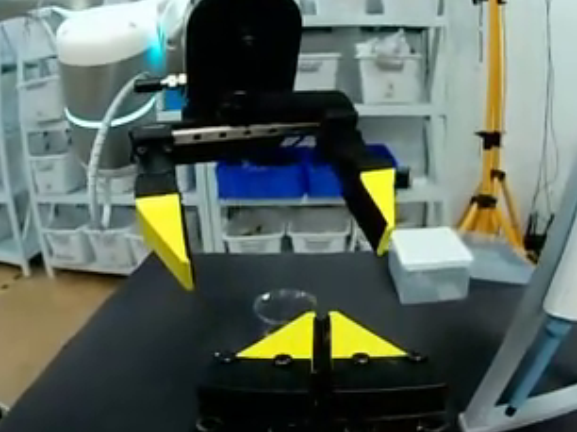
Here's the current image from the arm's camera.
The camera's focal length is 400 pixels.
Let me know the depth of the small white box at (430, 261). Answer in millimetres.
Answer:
516 mm.
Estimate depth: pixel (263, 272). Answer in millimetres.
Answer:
663 mm.
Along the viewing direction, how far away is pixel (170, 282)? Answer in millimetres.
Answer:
638 mm.
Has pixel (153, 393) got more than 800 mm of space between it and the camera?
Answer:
No.
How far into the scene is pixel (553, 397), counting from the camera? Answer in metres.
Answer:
0.296 m.
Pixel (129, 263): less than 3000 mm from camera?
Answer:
Yes.
